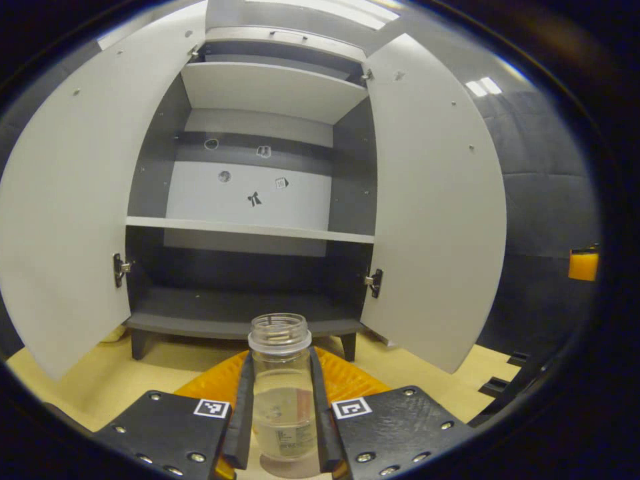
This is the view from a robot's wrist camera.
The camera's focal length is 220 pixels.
Which is more close to camera, the point at <243, 116> or the cabinet @ <254, 227>? the cabinet @ <254, 227>
In terms of distance from the camera, by what margin does the point at <377, 286> exceed the point at <443, 183> (cm)? 12 cm
What depth does the camera see the point at <150, 308> at (cm)? 31 cm
Distance of the point at <333, 331> from the lens (cm)? 39 cm
What is the distance between the camera and the point at <361, 293> (cm)? 44 cm
